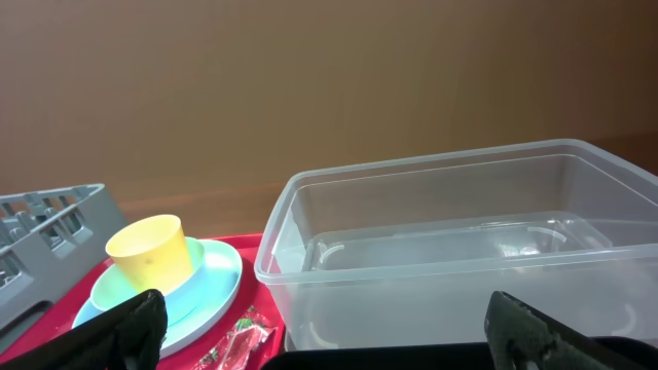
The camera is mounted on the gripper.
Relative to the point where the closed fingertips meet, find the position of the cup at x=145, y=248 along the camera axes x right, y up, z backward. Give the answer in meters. (-0.181, -0.030, -0.239)
